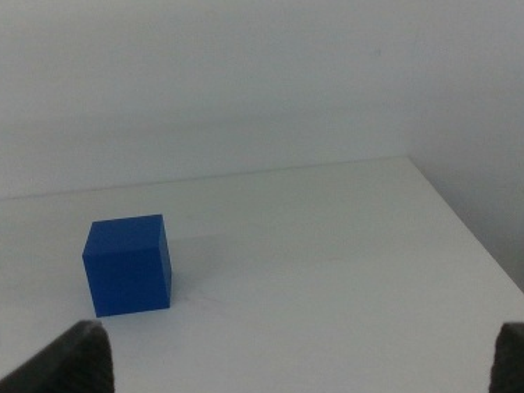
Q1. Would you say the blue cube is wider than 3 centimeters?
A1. Yes

